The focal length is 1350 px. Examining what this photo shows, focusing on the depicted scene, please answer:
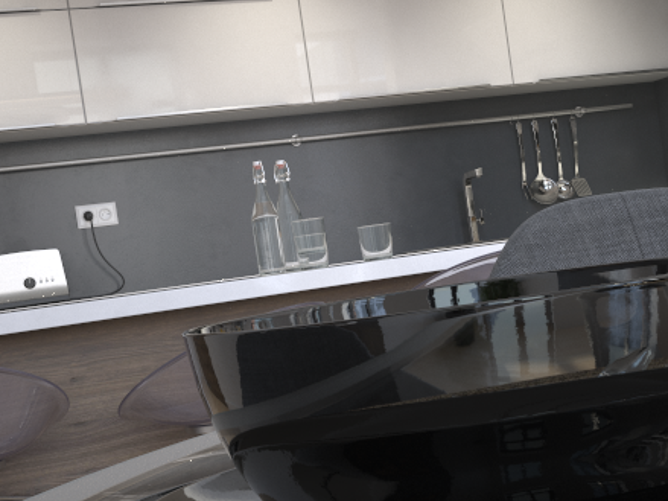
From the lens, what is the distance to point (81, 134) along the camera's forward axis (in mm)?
5143

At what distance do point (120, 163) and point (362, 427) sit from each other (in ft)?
16.3

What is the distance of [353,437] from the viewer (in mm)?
300

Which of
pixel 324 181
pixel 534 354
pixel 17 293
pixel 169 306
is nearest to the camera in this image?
pixel 534 354

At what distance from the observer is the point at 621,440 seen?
295 mm

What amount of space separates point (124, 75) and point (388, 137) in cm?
114

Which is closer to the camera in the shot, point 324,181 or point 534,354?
point 534,354

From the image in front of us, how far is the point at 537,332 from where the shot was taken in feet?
0.94

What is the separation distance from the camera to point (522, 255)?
1.35 meters

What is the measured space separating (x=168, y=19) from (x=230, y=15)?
0.23 meters

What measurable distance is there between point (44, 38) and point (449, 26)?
4.93ft

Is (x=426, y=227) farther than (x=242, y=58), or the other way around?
(x=426, y=227)

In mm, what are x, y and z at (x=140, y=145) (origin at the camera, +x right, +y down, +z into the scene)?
(-718, -392, 5213)

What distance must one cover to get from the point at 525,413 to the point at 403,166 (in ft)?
17.2

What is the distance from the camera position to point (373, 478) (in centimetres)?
30

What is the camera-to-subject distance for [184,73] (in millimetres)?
4953

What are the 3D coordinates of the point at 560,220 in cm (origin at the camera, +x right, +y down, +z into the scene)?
(24, -3, 139)

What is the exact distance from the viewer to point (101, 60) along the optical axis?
4.87 m

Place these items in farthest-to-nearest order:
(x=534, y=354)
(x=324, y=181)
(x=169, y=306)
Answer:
(x=324, y=181), (x=169, y=306), (x=534, y=354)

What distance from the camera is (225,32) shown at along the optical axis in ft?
16.4

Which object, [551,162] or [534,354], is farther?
[551,162]

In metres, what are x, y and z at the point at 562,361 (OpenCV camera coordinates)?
(0.05, 0.02, 0.29)

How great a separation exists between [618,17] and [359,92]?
3.82 feet
